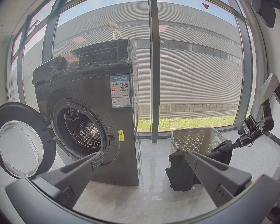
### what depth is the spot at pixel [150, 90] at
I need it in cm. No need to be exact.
about 88 cm

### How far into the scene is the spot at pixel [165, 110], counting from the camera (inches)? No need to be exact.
about 38 in

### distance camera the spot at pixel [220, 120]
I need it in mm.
about 1003 mm

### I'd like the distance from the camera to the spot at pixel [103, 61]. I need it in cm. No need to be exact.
about 24 cm

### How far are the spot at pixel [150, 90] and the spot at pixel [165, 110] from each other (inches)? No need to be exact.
about 11 in

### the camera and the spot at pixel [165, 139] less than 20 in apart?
no

